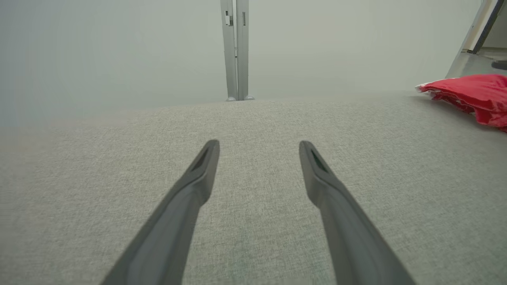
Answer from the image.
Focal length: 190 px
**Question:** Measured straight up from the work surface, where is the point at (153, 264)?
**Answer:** 3.6 inches

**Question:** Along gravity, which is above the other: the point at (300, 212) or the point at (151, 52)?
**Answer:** the point at (151, 52)

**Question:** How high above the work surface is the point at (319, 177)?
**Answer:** 3.4 inches

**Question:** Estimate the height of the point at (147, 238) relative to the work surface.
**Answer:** 3.7 inches

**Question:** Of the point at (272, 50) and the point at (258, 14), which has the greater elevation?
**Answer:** the point at (258, 14)

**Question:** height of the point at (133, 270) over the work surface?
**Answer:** 3.7 inches

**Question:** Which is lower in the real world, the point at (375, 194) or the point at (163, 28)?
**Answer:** the point at (375, 194)

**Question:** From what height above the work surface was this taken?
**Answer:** 5.9 inches

